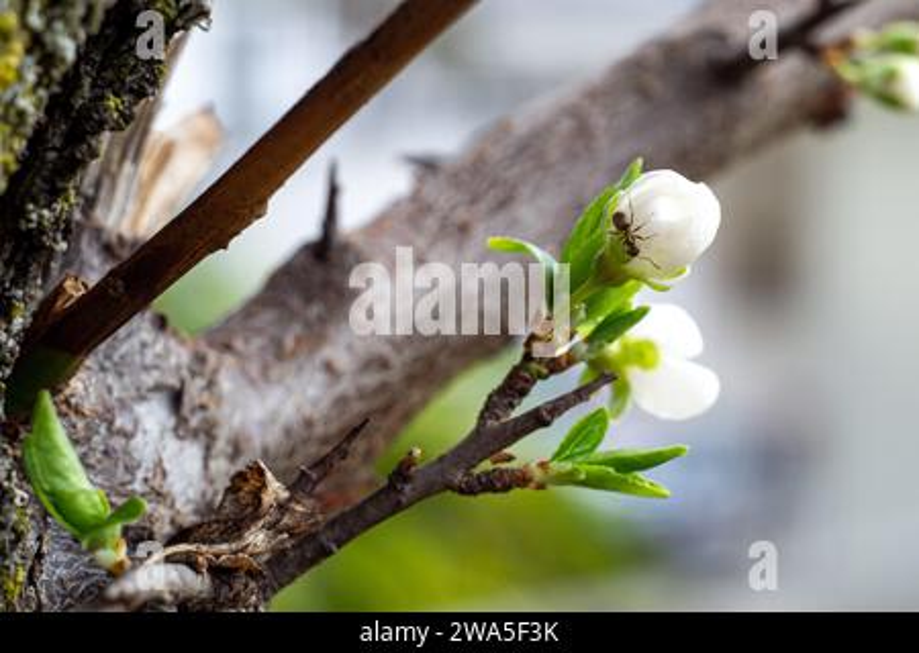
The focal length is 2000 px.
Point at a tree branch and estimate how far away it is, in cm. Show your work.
Location: (423, 484)
Opposite edges: (268, 574), (611, 378)
Apparent size = √((611 - 268)² + (574 - 378)²) = 395 px
Actual size ≈ 3.5 cm
Depth = focal length · actual size / apparent size = 2000 · 3.5 / 395 = 17.7 cm
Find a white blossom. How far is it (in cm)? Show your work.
Location: (670, 366)
Opposite edges: (654, 307), (685, 419)
Apparent size = √((685 - 654)² + (419 - 307)²) = 116 px
Actual size ≈ 1.1 cm
Depth = focal length · actual size / apparent size = 2000 · 1.1 / 116 = 19.0 cm
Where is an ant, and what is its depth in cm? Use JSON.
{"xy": [630, 233], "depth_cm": 17.3}
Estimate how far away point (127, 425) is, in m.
0.200
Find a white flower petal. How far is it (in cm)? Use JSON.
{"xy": [668, 223], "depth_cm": 16.9}
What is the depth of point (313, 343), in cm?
23.5
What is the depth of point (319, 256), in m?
0.245
